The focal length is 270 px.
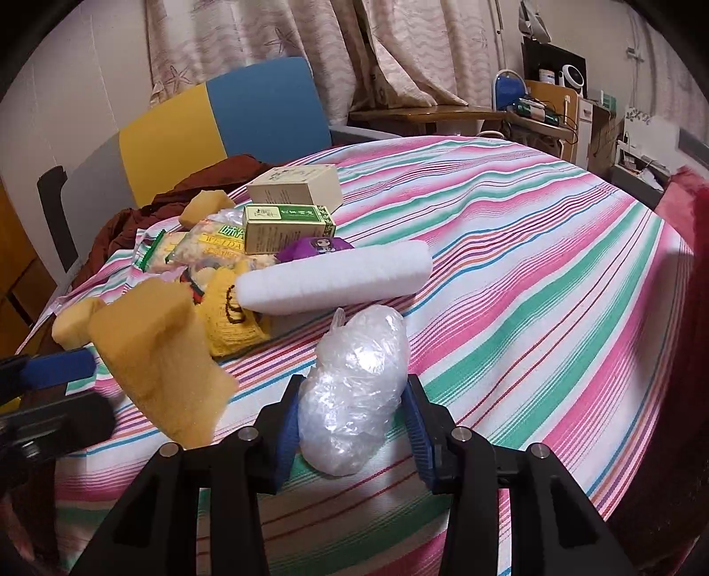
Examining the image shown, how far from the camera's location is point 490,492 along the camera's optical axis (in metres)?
0.05

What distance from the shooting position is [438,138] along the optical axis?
0.45 metres

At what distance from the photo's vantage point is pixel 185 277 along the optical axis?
0.15 m

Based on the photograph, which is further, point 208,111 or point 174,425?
point 208,111

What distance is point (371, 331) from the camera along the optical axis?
10.9 cm

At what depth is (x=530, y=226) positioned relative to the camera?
0.21m

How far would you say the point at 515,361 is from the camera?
122mm

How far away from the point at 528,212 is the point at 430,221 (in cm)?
11.2

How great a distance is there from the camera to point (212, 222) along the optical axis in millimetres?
218

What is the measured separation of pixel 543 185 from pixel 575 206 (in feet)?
0.21

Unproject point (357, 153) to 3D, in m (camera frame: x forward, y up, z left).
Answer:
(0.397, 0.257, -0.006)

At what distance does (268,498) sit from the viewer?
3.78 inches

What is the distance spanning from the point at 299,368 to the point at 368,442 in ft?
0.22

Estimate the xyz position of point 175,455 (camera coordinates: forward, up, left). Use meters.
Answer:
(0.060, -0.044, 0.053)

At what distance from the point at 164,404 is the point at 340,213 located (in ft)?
0.80

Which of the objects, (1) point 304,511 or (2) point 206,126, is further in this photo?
(2) point 206,126

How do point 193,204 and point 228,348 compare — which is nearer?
point 228,348

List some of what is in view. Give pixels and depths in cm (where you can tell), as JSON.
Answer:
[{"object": "crumpled clear plastic bag", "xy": [355, 390]}, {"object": "white foam roll", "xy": [335, 277], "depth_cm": 12.4}, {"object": "round table", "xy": [532, 266], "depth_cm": 16.9}]
